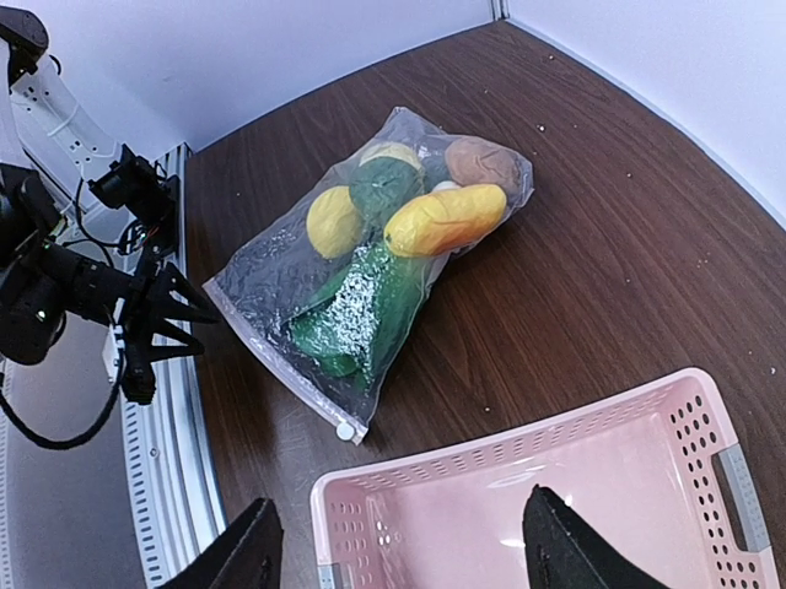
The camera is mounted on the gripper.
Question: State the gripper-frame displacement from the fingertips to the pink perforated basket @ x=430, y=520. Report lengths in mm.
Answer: Right by 24 millimeters, then down by 207 millimeters, then forward by 143 millimeters.

